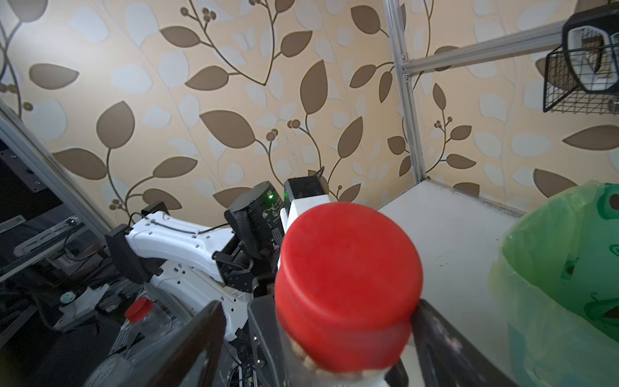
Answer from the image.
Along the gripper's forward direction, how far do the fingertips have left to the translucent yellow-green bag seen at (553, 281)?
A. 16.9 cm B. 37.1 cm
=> A
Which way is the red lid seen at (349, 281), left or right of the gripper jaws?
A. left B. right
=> B
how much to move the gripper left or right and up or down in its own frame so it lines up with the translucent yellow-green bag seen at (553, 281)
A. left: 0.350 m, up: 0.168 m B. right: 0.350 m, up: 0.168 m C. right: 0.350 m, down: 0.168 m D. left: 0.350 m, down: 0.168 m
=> C
